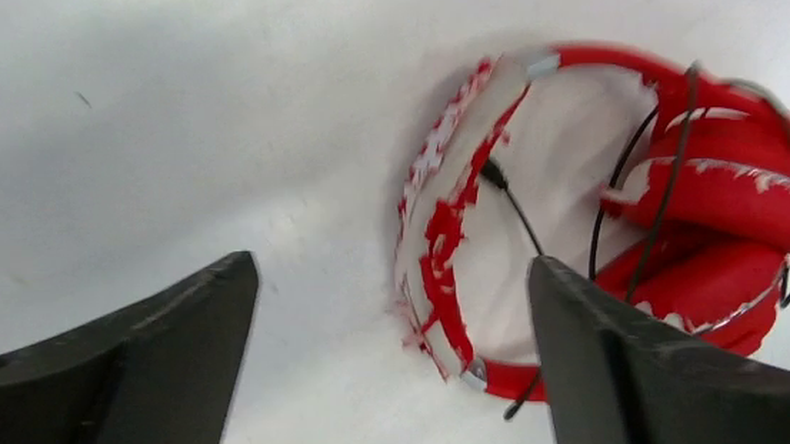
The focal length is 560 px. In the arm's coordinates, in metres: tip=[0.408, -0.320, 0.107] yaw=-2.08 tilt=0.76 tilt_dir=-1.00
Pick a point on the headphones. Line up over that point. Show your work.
Headphones: pixel (722, 192)
Going straight down, the gripper lands at: (311, 201)
Gap right in the picture ≈ 0.158 m
Gap up in the picture ≈ 0.002 m
Picture right, in the arm's axes = (cos(yaw), sin(yaw)) = (cos(-2.08), sin(-2.08)) = (-0.487, -0.873)
Picture up, in the arm's axes = (-sin(yaw), cos(yaw)) = (0.873, -0.487)
Move = gap right × picture right + gap up × picture up = 0.158 × (-0.487, -0.873) + 0.002 × (0.873, -0.487) = (-0.075, -0.139) m
Goal = tip + move = (0.408, -0.320) + (-0.075, -0.139) = (0.333, -0.459) m
Length of the move = √((-0.075)² + (-0.139)²) = 0.158 m
Lined up before moving (within 0.02 m)? 0.158 ≥ 0.02, so no
